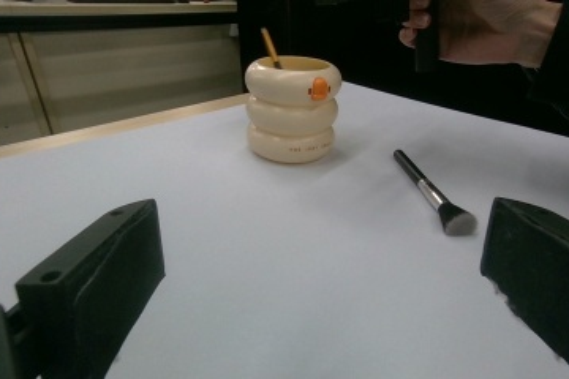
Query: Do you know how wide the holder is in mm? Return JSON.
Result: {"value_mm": 95}
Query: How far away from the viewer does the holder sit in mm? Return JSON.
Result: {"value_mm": 343}
